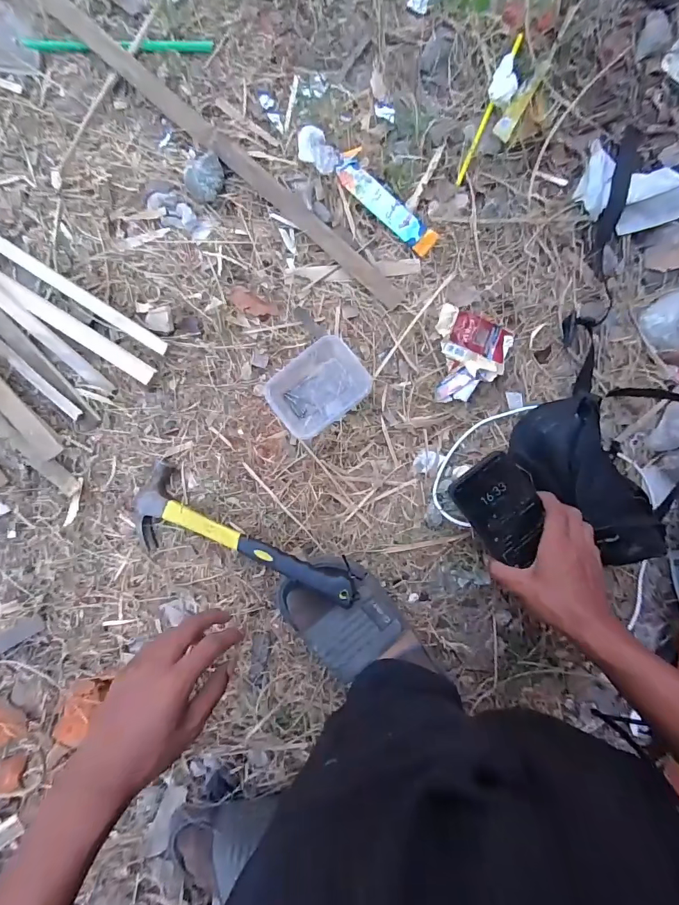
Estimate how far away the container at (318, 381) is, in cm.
48.1
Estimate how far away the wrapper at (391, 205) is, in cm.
50.6
